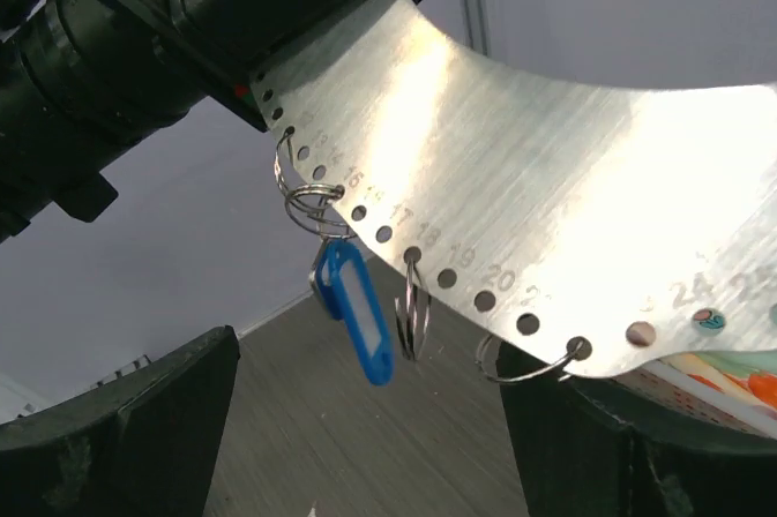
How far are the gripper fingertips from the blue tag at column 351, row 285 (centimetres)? 2.5cm
